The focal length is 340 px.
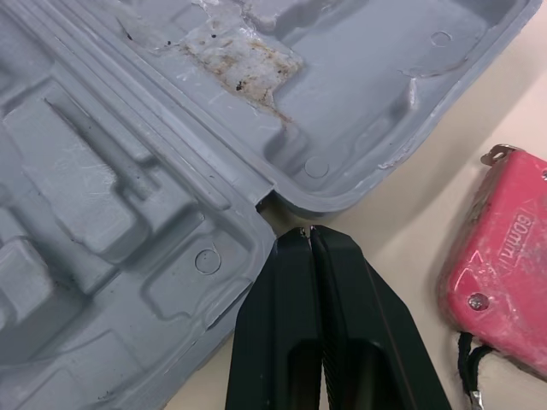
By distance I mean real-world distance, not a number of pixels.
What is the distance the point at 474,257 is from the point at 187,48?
0.12m

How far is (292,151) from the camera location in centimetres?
11.7

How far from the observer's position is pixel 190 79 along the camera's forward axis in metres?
0.11

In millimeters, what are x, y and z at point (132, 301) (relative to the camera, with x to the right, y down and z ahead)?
(-42, 28, 97)

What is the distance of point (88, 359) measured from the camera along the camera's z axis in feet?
0.30

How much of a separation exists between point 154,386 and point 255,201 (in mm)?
55

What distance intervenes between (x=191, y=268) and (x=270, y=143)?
44mm

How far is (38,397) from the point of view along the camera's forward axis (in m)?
0.09

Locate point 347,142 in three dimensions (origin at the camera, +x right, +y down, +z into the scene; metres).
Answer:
(0.026, -0.022, 0.120)

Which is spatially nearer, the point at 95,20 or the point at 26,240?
the point at 26,240

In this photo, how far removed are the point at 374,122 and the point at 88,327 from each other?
0.11m

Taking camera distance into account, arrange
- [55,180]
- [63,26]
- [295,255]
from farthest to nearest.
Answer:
[63,26] → [55,180] → [295,255]

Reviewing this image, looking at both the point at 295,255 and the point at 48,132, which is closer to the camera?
the point at 295,255

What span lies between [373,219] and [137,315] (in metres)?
0.08

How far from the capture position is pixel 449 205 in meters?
0.12

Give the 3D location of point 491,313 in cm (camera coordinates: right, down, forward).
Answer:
(6.0, 3.0, 9.2)

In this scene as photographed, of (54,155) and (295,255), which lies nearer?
(295,255)

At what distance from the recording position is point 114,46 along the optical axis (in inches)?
4.59

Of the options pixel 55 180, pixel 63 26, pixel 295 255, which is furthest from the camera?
pixel 63 26

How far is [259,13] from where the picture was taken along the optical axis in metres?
0.14

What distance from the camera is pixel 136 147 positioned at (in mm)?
105

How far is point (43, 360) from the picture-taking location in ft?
0.30

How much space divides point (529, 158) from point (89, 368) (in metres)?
0.14
